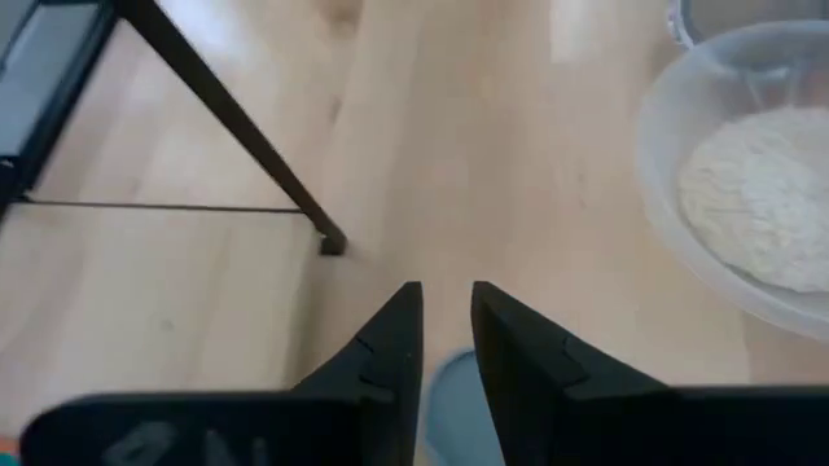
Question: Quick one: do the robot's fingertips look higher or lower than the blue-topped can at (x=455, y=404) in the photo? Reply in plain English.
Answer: In the photo, the robot's fingertips appear higher than the blue-topped can at (x=455, y=404).

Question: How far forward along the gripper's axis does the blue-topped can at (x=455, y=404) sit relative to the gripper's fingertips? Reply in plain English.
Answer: The fingertips would draw level with the blue-topped can at (x=455, y=404) after a forward move of 7.1 cm.

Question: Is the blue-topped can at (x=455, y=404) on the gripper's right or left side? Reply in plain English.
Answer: In the photo, the blue-topped can at (x=455, y=404) is found to the right of the gripper.

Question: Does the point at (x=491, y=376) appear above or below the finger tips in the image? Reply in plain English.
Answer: The point at (x=491, y=376) appears below the finger tips in the image.

